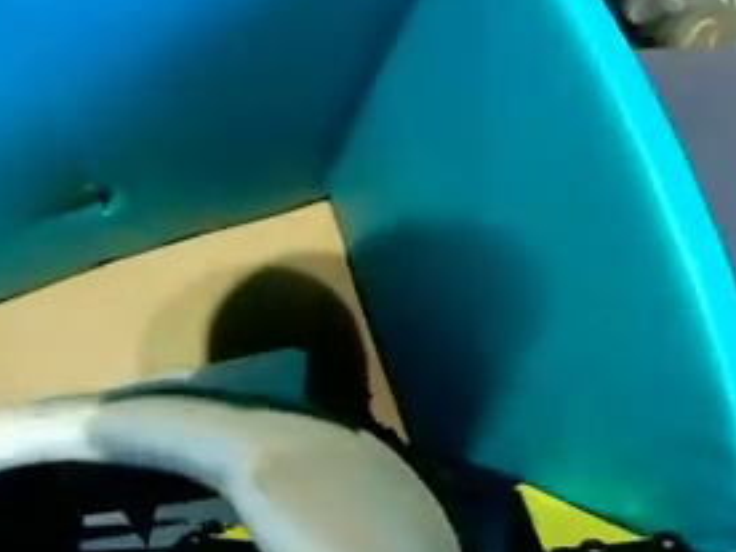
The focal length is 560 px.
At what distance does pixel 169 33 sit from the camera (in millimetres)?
79

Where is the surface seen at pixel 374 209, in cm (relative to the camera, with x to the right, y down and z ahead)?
(0.2, -1.7, 14.4)

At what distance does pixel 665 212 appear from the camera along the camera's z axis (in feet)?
0.18

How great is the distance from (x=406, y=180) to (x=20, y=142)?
0.08 metres

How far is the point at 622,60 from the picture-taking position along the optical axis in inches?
2.29

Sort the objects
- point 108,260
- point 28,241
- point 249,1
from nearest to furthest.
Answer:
point 249,1, point 28,241, point 108,260

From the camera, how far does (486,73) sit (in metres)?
0.08

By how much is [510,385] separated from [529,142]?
0.162ft

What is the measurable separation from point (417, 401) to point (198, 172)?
8.9 centimetres

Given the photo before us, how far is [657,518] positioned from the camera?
70 mm

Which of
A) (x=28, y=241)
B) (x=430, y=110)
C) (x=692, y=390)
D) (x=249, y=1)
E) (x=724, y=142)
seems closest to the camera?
(x=692, y=390)

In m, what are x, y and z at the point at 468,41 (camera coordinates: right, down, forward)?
(0.015, -0.036, 0.080)

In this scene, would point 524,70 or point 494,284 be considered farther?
point 494,284

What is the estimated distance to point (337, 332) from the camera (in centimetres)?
18.1

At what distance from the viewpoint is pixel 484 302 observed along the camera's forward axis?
103 millimetres

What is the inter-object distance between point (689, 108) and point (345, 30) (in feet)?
0.79

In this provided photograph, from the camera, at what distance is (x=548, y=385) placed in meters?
0.09

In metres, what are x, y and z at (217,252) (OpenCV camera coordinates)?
(-0.049, -0.008, 0.178)

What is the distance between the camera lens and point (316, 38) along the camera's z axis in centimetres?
9.4

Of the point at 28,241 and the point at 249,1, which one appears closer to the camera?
the point at 249,1

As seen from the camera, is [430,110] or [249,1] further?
[430,110]

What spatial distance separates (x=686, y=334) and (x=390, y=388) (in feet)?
0.43

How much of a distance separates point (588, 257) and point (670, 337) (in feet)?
0.05
